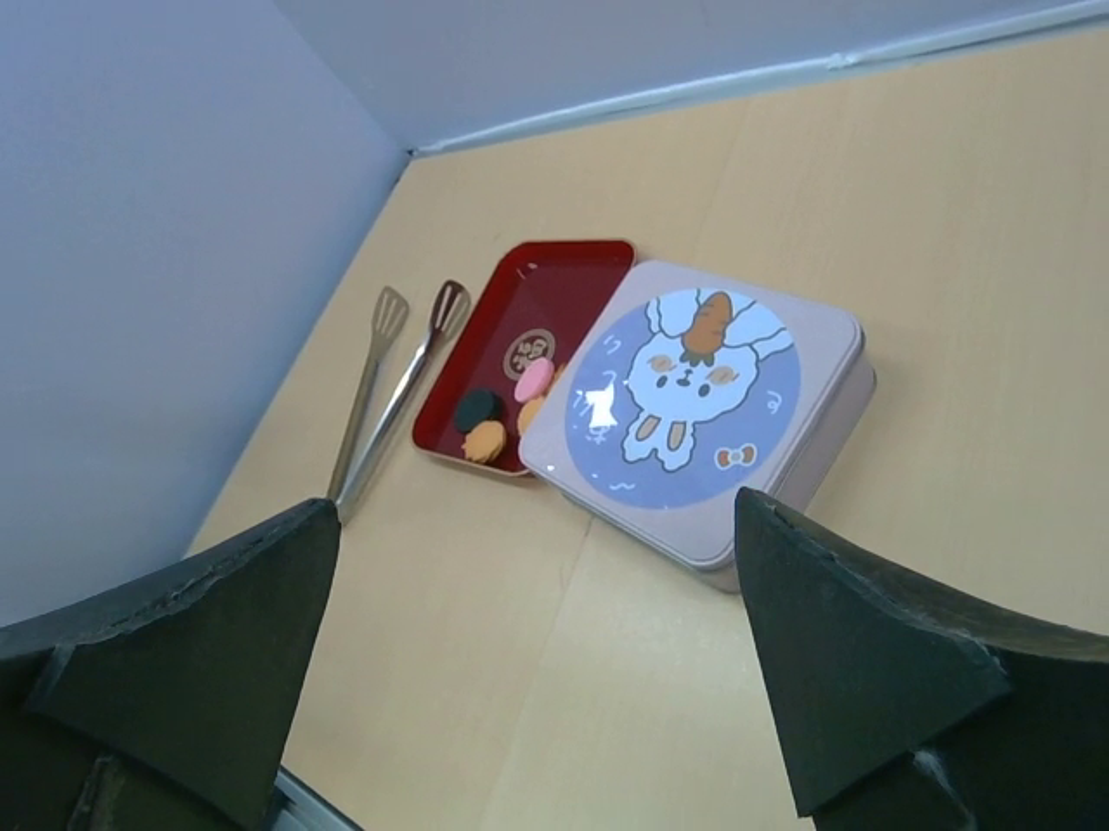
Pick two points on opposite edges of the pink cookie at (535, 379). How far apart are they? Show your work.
Physical size ≈ 4.4 cm
Endpoints: (521, 402), (548, 359)
Apparent size = √((548 - 521)² + (402 - 359)²) = 51 px
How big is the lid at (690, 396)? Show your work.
Physical size ≈ 17.9 cm
Endpoints: (614, 521), (757, 288)
Apparent size = √((757 - 614)² + (521 - 288)²) = 273 px
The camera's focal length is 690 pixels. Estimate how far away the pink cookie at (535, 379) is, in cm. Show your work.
Depth = focal length · physical size / apparent size = 690 · 4.4 / 51 = 59.5 cm
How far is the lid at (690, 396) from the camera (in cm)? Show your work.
Depth = focal length · physical size / apparent size = 690 · 17.9 / 273 = 45.2 cm
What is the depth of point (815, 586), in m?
0.10
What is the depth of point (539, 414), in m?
0.50
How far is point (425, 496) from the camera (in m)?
0.60
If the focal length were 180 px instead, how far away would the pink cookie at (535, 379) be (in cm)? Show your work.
Depth = focal length · physical size / apparent size = 180 · 4.4 / 51 = 15.5 cm
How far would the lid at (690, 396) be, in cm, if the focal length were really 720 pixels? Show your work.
Depth = focal length · physical size / apparent size = 720 · 17.9 / 273 = 47.2 cm
